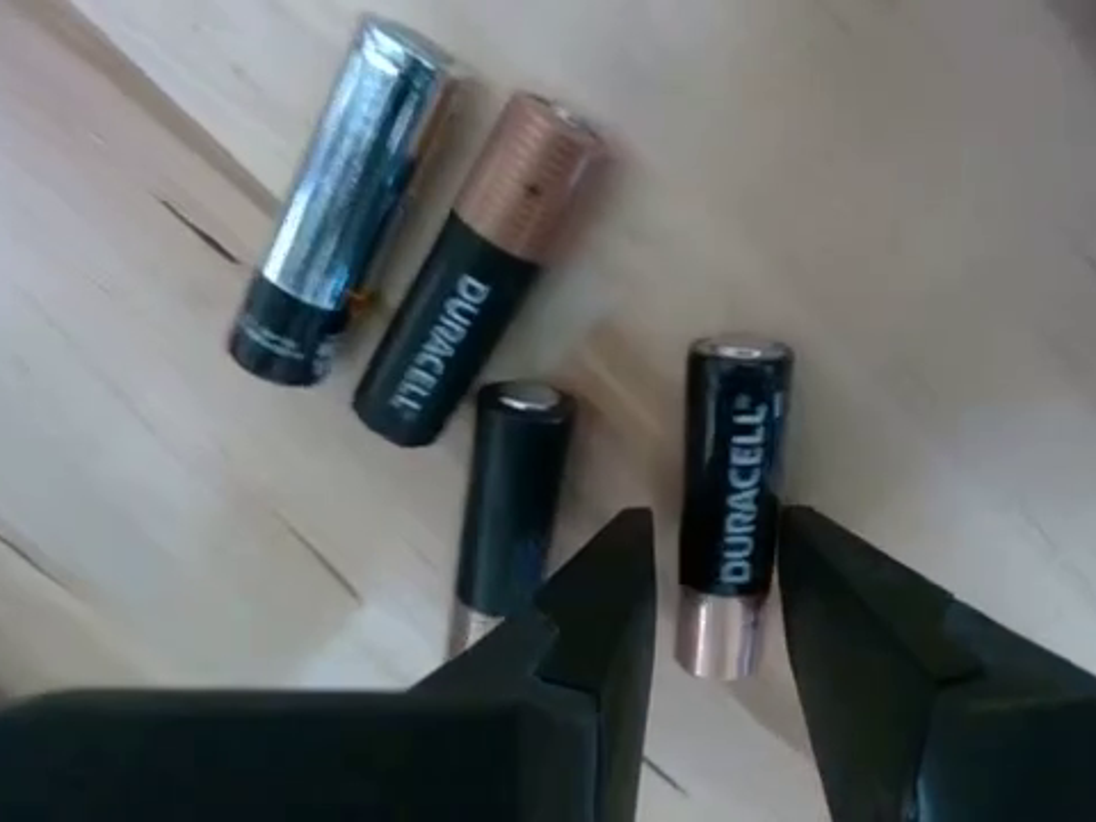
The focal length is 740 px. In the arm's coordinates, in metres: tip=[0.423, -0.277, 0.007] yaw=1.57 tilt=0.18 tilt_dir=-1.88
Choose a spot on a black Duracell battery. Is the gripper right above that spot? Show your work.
Black Duracell battery: at (729, 492)
Going straight down, the gripper lands at: (711, 543)
Error right in the picture ≈ 0.002 m
Error up in the picture ≈ 0.012 m
Picture right, in the arm's axes = (cos(yaw), sin(yaw)) = (cos(1.57), sin(1.57)) = (0.001, 1.000)
Picture up, in the arm's axes = (-sin(yaw), cos(yaw)) = (-1.000, 0.001)
Move = error right * picture right + error up * picture up = 0.002 * (0.001, 1.000) + 0.012 * (-1.000, 0.001) = (-0.012, 0.002) m
Goal = tip + move = (0.423, -0.277) + (-0.012, 0.002) = (0.411, -0.275) m
Length of the move = sqrt((-0.012)^2 + 0.002^2) = 0.012 m
Lined up (within 0.02 m)? 0.012 < 0.02, so yes
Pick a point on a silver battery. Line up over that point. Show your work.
Silver battery: at (341, 202)
Going straight down, the gripper lands at: (711, 543)
Error right in the picture ≈ -0.045 m
Error up in the picture ≈ 0.048 m
Picture right, in the arm's axes = (cos(yaw), sin(yaw)) = (cos(1.57), sin(1.57)) = (0.001, 1.000)
Picture up, in the arm's axes = (-sin(yaw), cos(yaw)) = (-1.000, 0.001)
Move = error right * picture right + error up * picture up = -0.045 * (0.001, 1.000) + 0.048 * (-1.000, 0.001) = (-0.048, -0.045) m
Goal = tip + move = (0.423, -0.277) + (-0.048, -0.045) = (0.375, -0.322) m
Length of the move = sqrt((-0.048)^2 + (-0.045)^2) = 0.066 m
Lined up already (within 0.02 m)? 0.066 >= 0.02, so no
